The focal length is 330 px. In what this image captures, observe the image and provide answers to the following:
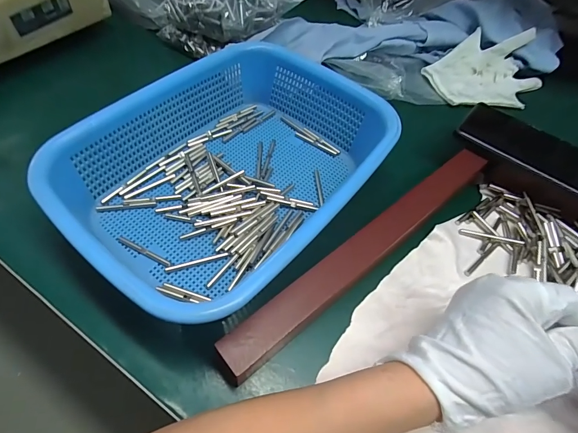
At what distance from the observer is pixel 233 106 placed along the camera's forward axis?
39.1 centimetres

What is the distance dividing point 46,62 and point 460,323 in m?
0.56

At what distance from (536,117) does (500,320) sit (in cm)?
55.9

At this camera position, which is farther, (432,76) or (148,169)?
(432,76)

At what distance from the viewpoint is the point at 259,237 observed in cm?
29.8

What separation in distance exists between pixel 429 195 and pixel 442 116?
19.8cm

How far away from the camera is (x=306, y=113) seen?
0.39 m

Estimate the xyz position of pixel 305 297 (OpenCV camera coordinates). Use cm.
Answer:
(1.1, 5.9, 24.2)

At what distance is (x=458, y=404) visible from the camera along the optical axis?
18.7cm

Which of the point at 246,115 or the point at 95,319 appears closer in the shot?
the point at 95,319

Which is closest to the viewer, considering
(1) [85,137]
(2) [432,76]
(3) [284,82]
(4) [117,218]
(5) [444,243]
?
(1) [85,137]

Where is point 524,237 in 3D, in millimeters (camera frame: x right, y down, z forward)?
(220, 19, 335)

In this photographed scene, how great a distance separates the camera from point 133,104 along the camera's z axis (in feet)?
0.95

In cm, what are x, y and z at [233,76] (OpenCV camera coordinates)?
(-6.4, -15.7, 36.7)

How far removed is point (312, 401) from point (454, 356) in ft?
0.28

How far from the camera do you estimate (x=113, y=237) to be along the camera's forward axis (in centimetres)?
28.3

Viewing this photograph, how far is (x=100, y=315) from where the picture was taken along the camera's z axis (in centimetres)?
24.6

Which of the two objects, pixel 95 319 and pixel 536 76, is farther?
pixel 536 76

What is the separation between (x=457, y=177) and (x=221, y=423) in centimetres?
29.8

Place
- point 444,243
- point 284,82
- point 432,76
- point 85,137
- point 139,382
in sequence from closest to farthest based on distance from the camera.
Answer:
point 139,382 < point 85,137 < point 444,243 < point 284,82 < point 432,76

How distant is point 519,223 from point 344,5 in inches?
18.16

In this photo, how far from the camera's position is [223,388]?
0.779 ft

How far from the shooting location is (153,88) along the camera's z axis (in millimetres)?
298
